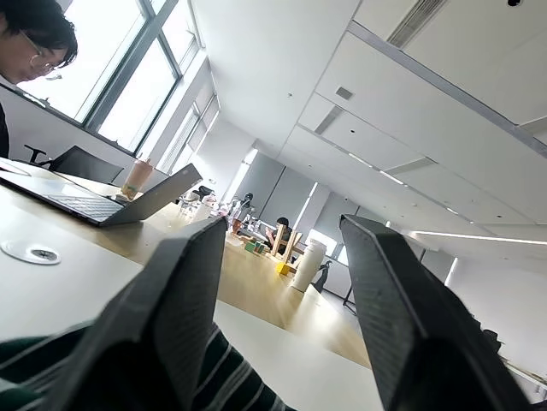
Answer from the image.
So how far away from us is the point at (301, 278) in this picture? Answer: 1.078 meters
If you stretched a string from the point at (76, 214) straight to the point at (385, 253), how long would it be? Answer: 0.621 meters
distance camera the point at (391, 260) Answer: 0.065 meters
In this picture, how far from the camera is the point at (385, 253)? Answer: 0.067 meters
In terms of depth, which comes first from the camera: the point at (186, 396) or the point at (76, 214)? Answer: the point at (186, 396)
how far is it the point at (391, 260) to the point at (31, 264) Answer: 0.386 meters
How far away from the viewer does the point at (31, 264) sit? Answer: 0.293 meters
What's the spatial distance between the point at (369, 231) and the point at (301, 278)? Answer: 1.038 meters
